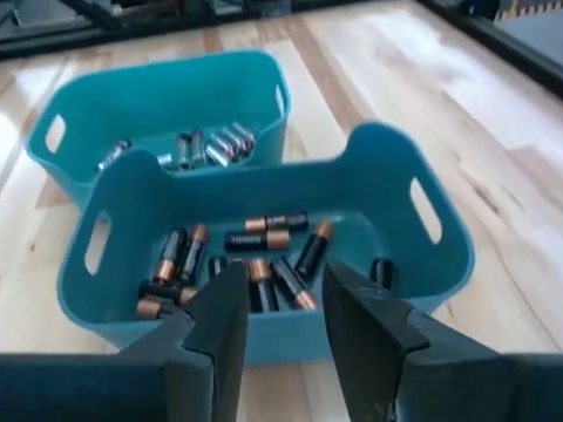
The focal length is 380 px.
[INFO] fingertip distance (the batteries at [259, 239]): 0.176m
